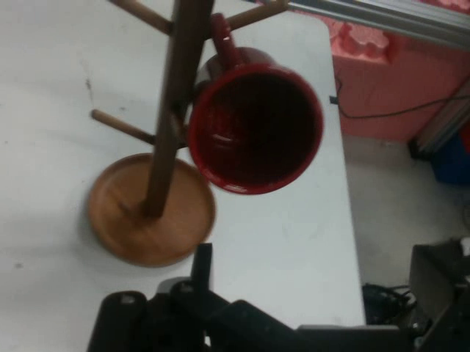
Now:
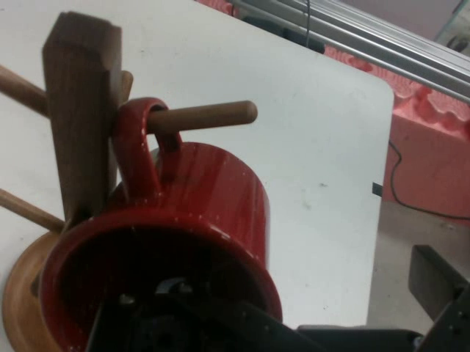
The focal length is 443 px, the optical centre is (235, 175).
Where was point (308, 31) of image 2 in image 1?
out of view
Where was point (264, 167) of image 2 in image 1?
hidden
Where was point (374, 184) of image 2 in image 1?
[330, 97]
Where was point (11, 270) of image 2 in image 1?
[89, 200]
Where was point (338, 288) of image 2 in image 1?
[325, 172]
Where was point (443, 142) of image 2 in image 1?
[369, 69]
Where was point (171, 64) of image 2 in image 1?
[148, 33]
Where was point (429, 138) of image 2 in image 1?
[358, 68]
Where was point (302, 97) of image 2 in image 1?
[259, 41]
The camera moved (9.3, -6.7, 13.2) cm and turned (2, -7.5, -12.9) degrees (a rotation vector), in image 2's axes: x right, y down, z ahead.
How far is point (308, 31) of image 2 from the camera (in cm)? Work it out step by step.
Match in image 1: out of view, so can't triangulate
Depth by eye ≈ 85.8 cm
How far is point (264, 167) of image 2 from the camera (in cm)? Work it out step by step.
Match in image 1: hidden, so can't triangulate
Depth by eye ≈ 55.1 cm
